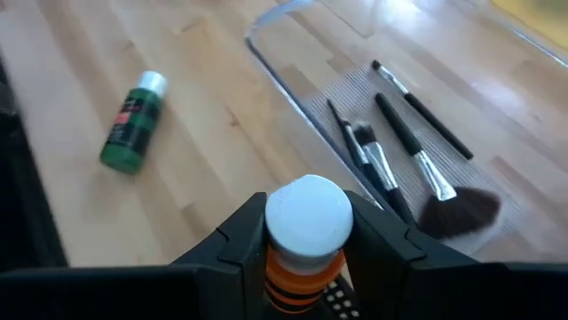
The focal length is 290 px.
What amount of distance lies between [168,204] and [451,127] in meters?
0.276

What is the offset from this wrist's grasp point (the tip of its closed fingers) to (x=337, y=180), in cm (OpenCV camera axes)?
(3.8, 0.2, 15.2)

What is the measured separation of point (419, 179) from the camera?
0.255 m

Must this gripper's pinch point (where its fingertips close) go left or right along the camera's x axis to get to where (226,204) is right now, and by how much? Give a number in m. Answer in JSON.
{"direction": "left", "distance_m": 0.061}

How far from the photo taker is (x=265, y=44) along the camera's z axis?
33.9 centimetres

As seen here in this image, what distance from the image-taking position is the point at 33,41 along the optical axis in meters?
0.358

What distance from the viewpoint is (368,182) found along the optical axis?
0.254m

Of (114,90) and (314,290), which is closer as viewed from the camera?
(314,290)

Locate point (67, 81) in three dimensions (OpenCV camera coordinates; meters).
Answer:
(-0.246, -0.087, 0.328)

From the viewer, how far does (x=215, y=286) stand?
0.144ft

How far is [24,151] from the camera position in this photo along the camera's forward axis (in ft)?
0.948

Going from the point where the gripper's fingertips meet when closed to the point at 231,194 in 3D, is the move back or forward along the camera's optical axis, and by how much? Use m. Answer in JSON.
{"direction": "forward", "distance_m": 0.152}

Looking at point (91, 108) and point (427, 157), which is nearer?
point (427, 157)

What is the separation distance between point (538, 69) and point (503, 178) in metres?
0.144

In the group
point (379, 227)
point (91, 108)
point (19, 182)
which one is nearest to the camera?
point (379, 227)

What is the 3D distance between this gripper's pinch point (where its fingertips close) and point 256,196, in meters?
0.021

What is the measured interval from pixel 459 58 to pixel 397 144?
138 mm

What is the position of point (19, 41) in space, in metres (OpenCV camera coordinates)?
(-0.330, -0.145, 0.359)

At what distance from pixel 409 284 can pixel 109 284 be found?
2.29 inches

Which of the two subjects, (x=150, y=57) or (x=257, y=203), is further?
(x=150, y=57)

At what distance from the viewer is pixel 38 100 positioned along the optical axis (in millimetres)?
317

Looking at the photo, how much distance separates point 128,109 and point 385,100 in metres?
0.245

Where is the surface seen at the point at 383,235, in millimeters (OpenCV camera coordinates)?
(26, 20, 75)

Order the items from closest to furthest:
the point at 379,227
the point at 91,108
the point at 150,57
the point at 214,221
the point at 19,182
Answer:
the point at 379,227 < the point at 214,221 < the point at 19,182 < the point at 91,108 < the point at 150,57

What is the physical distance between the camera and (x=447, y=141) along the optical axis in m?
0.271

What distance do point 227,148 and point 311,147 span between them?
80 millimetres

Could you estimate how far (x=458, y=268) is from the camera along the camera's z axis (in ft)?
0.163
